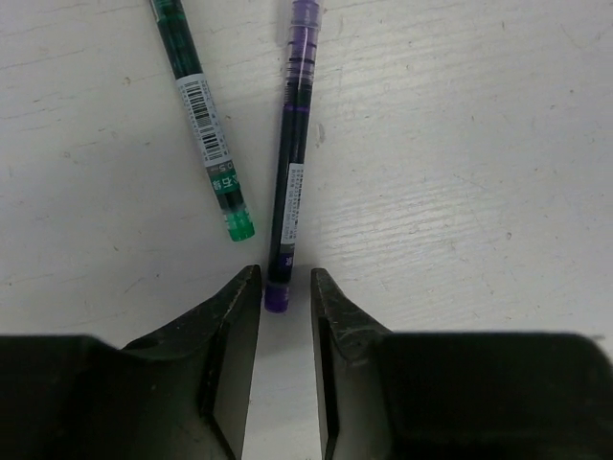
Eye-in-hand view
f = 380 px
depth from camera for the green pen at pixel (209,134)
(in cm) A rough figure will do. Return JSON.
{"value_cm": 13}

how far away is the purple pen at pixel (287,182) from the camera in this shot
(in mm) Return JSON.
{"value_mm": 136}

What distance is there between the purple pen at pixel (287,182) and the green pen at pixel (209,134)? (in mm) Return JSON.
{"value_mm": 32}

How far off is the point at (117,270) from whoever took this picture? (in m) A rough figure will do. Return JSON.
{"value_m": 0.15}

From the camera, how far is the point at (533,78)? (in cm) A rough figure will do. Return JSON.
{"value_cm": 14}

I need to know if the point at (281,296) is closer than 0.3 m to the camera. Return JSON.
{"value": true}

